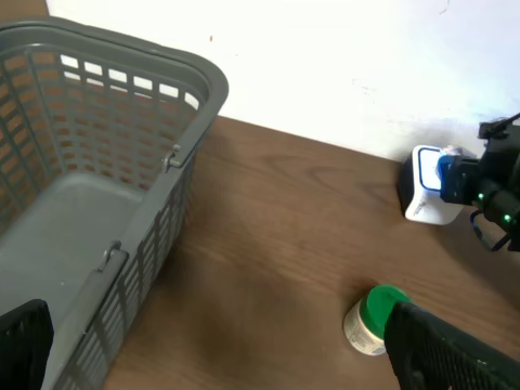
Input: How far away from the fingertips is the bottle @ <366, 319>? A rough figure will do.
Output: About 16 in.
